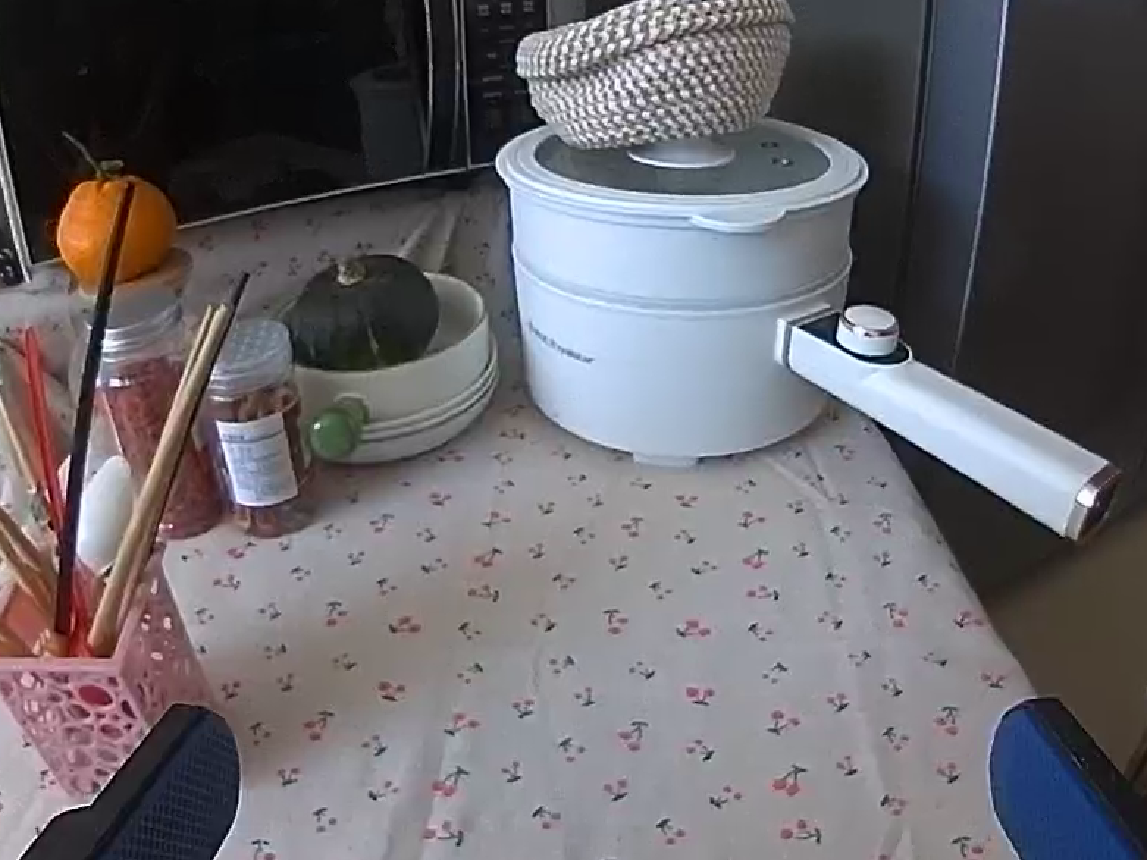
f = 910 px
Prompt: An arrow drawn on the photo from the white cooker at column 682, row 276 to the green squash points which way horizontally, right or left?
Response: Left

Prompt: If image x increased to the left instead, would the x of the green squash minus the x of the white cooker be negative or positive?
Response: Positive

